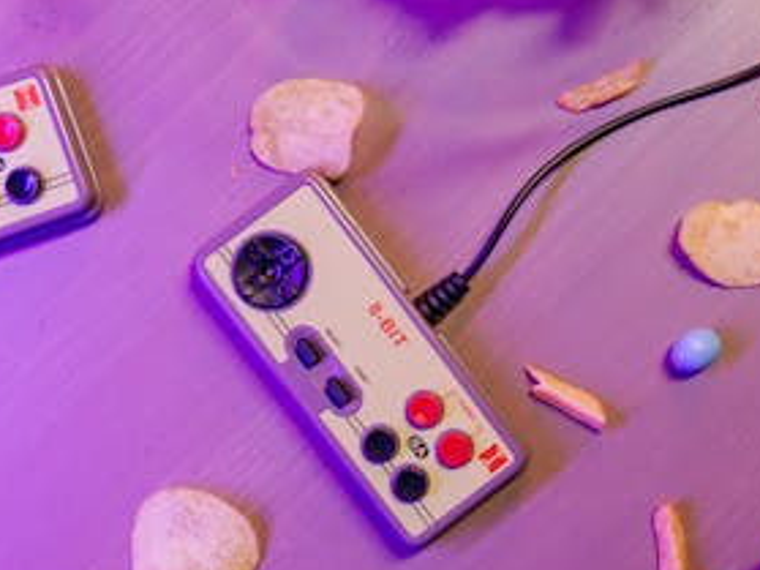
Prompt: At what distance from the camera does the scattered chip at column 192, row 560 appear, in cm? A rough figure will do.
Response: It's about 61cm away.

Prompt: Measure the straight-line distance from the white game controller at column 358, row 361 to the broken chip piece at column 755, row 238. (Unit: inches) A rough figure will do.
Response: They're about 6in apart.

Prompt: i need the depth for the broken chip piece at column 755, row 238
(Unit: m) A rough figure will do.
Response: Close to 0.62m.

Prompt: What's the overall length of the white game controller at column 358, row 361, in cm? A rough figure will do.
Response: Around 12cm, longest side.

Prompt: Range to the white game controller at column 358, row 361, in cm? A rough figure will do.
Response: That's 61cm.

